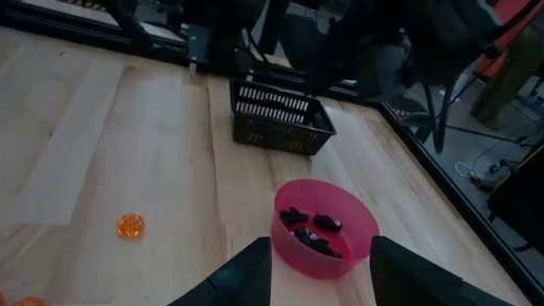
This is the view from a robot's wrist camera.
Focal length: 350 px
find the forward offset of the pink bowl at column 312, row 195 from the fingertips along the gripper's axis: 28.8cm
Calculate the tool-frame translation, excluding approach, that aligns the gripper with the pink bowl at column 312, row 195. 1.9cm right; 9.4cm down
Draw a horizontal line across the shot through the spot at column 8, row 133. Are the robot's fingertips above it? no
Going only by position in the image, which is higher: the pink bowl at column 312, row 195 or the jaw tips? the pink bowl at column 312, row 195
